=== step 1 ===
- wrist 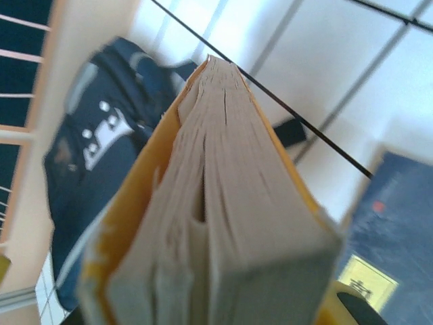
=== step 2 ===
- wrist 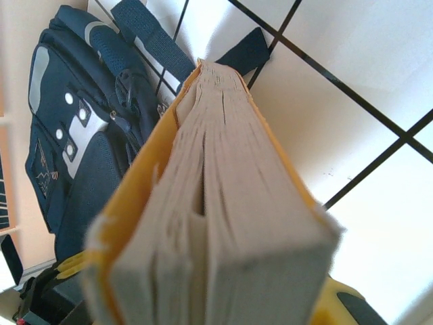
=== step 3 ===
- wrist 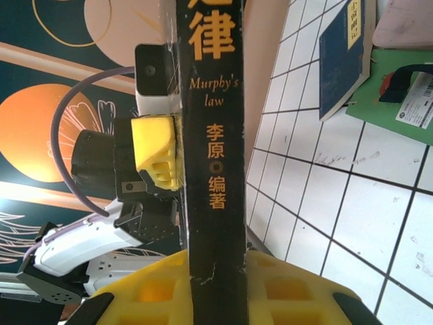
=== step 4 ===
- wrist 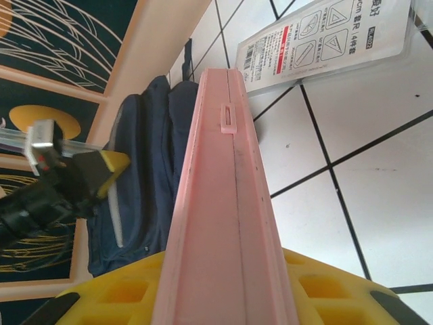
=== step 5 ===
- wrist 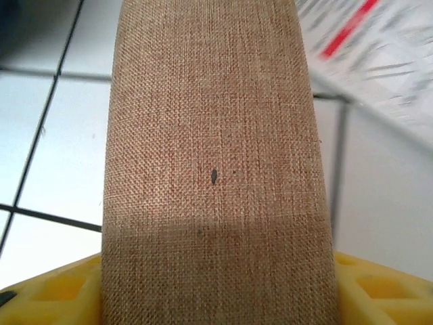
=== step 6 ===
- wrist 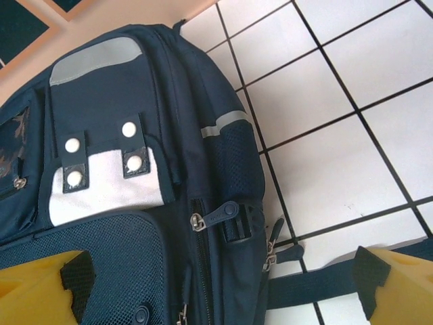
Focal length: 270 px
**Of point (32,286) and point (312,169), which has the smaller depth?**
Point (32,286).

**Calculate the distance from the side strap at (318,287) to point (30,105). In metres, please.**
Approx. 0.348 metres.

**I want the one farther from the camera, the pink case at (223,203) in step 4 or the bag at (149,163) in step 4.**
The bag.

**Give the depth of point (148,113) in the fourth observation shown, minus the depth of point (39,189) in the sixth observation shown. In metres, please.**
0.124 metres.

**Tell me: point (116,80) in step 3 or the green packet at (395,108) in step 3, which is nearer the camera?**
The green packet at (395,108) in step 3.

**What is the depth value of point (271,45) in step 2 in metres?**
Approx. 0.183 metres.

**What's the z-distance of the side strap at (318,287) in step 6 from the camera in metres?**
Approx. 0.224 metres.

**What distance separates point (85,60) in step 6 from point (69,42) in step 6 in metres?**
Approx. 0.264 metres.

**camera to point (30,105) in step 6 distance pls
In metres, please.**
Approx. 0.296 metres.

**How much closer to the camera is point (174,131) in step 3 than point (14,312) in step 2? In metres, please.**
0.103 metres.

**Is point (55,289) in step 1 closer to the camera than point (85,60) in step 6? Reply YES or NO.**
NO.

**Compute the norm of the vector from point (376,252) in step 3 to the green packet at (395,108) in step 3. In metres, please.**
Approx. 0.169 metres.

